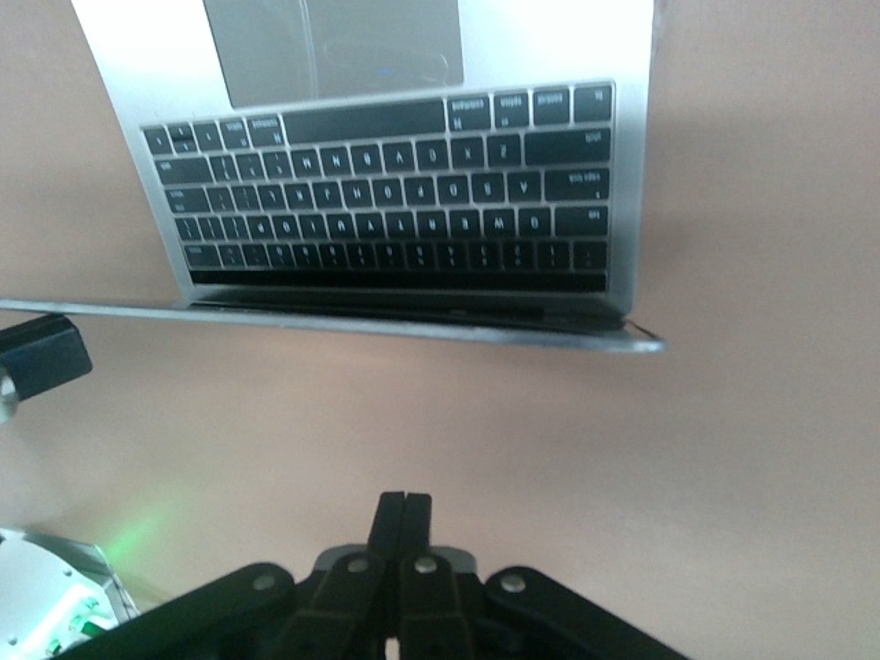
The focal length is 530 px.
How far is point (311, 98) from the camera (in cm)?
28.3
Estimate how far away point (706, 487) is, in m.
0.333
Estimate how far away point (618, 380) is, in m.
0.315
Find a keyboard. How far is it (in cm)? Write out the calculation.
Pixel: (475, 191)
Opposite edges: (378, 104), (392, 288)
Size in the image = √((392 − 378)² + (288 − 104)²) = 185 px
True size ≈ 10.3 cm
Depth = focal length × true size / size in the image = 530 × 10.3 / 185 = 29.5 cm
